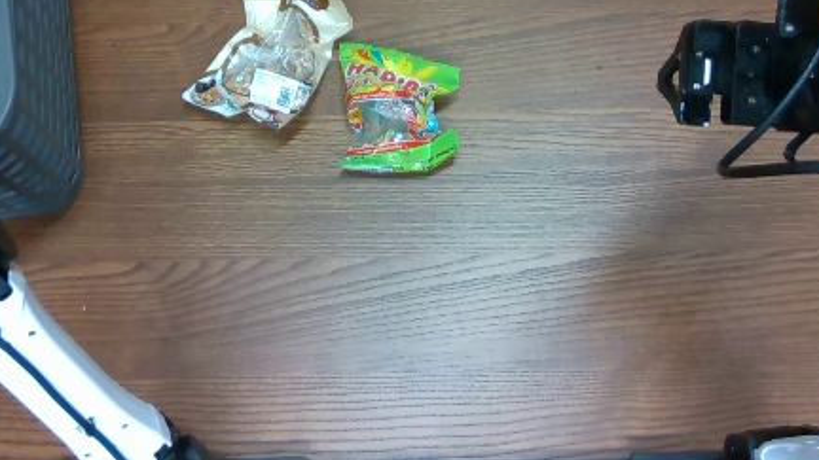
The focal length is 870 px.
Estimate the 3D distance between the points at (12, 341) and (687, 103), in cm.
48.8
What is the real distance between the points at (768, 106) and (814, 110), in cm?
3.4
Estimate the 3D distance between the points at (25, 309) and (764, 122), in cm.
51.4
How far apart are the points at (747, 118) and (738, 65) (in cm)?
3.4
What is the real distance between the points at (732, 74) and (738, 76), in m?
0.004
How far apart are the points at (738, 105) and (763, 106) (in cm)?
1.7
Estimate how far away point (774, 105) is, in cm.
54.2
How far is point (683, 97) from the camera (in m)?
0.562
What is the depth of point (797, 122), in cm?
54.4
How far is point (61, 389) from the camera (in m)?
0.629
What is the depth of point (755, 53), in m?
0.541
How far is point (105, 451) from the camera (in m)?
0.656
